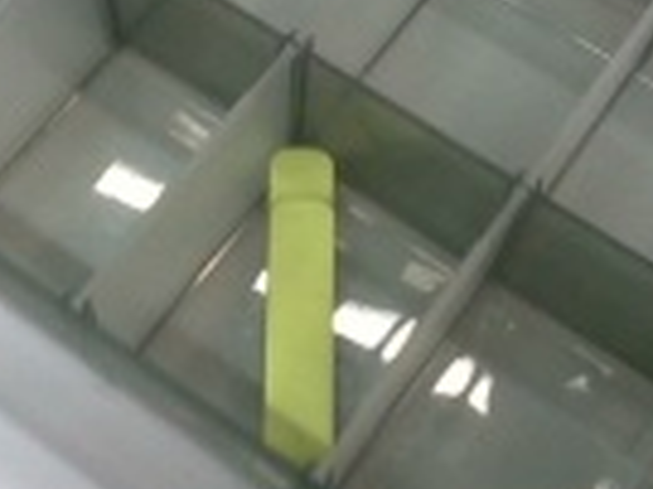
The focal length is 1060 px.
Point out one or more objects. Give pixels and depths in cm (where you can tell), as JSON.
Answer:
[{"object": "smoky clear compartment box", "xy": [374, 99]}, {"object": "yellow-green stick", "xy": [292, 297], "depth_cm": 20.6}]

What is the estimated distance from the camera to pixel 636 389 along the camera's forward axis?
0.212m

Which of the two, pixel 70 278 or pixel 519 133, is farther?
pixel 519 133

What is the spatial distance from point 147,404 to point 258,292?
0.117 ft

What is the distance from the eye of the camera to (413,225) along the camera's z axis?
0.726 feet

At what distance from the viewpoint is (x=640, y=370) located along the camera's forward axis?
211 millimetres

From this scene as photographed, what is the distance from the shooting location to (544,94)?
0.242m

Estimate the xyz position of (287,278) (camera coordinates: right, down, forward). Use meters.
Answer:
(-0.008, 0.007, 0.208)

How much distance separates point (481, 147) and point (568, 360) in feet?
0.169

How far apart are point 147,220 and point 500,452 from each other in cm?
8.4

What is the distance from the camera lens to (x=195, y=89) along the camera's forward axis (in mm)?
234

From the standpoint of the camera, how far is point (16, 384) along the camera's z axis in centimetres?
20.6

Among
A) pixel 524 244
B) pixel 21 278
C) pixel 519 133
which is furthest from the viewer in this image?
pixel 519 133

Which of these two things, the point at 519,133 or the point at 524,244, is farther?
the point at 519,133

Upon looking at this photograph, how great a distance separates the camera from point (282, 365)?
20.1cm

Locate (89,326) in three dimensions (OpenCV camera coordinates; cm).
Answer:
(-3.9, 1.3, 16.9)

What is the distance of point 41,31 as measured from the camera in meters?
0.209

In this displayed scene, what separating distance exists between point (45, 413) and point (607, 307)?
0.361ft
